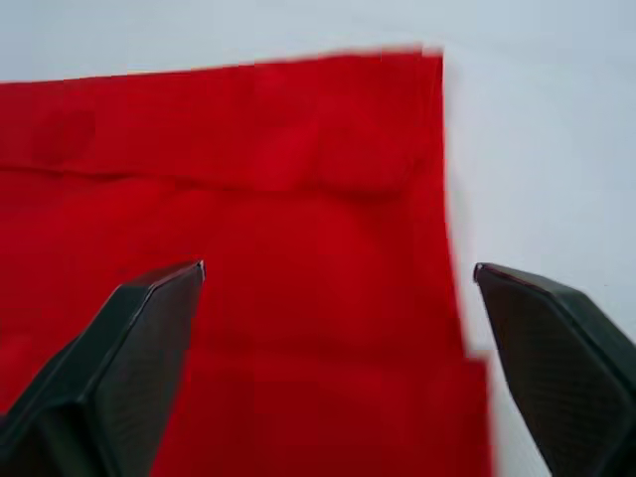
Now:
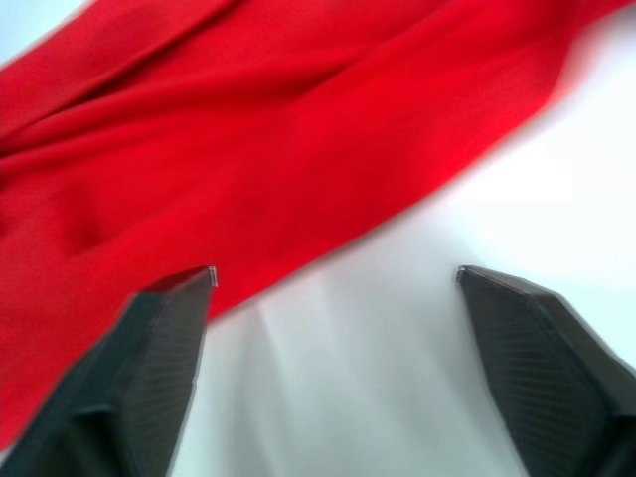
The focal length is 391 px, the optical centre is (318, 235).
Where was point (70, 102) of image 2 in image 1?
out of view
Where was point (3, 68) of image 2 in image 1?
out of view
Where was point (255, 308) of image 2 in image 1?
hidden
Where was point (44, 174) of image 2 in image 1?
out of view
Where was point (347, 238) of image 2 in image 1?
hidden
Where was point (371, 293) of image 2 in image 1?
hidden
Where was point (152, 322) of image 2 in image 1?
on the gripper
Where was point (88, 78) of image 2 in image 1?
out of view
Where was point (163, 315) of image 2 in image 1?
on the gripper
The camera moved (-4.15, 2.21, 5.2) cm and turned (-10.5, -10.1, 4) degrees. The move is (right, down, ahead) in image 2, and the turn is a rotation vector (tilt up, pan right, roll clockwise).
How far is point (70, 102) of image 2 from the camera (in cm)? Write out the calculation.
Same point in image 1: out of view, so can't triangulate
Estimated depth ≈ 19.2 cm
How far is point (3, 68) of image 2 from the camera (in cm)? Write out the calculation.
Same point in image 1: out of view, so can't triangulate
Estimated depth ≈ 20.6 cm
